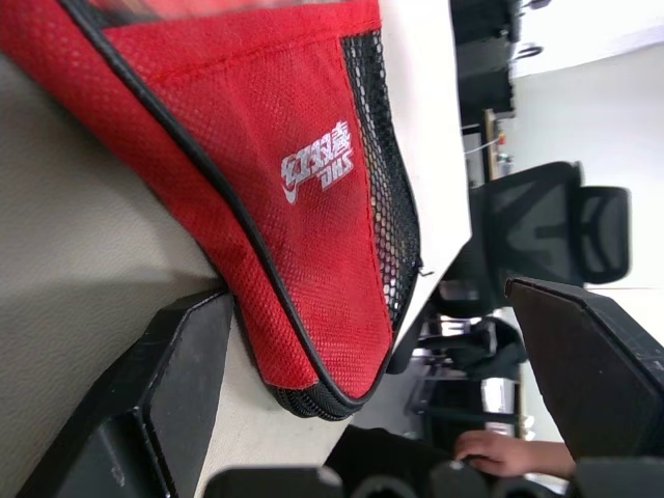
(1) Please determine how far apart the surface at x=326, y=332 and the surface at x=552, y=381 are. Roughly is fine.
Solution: 0.06 meters
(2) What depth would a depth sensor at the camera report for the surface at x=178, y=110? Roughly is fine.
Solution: 0.07 meters
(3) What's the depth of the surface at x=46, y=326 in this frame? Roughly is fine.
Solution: 0.07 meters
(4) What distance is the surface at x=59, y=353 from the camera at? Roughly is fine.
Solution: 0.07 meters
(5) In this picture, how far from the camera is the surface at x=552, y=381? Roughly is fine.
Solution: 0.08 meters
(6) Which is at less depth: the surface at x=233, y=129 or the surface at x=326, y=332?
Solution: The surface at x=233, y=129
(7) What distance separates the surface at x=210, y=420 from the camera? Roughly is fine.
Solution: 0.08 meters
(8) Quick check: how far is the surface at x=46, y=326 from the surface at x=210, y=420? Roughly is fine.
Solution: 0.04 meters
